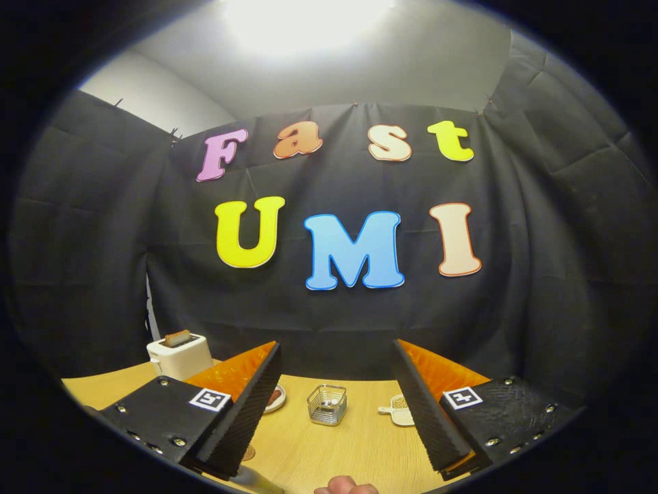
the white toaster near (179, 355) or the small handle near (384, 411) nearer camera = small handle
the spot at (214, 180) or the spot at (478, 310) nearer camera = spot at (478, 310)
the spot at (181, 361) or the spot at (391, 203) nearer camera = spot at (181, 361)
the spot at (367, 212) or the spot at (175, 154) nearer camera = spot at (367, 212)
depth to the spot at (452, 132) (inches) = 28.8
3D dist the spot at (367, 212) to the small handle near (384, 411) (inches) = 26.5
